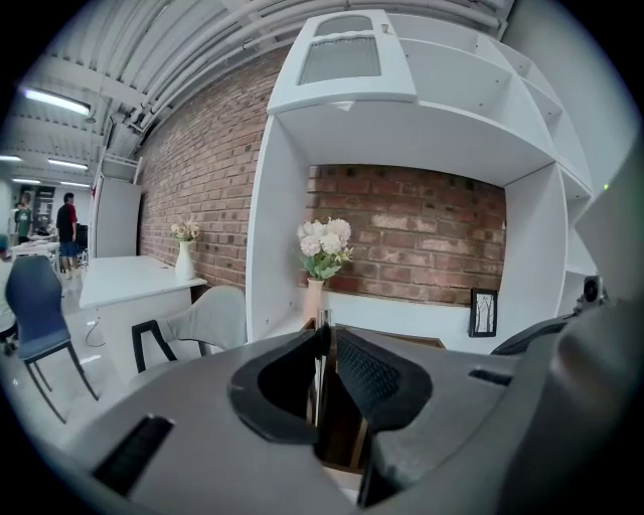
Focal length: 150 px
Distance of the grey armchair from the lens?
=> Depth: 53.1 cm.
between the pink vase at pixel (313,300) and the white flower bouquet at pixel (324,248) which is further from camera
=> The pink vase is further away.
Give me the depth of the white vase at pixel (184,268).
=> Estimated at 62.1 cm.
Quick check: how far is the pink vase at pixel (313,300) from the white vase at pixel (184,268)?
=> The distance is about 72.3 cm.
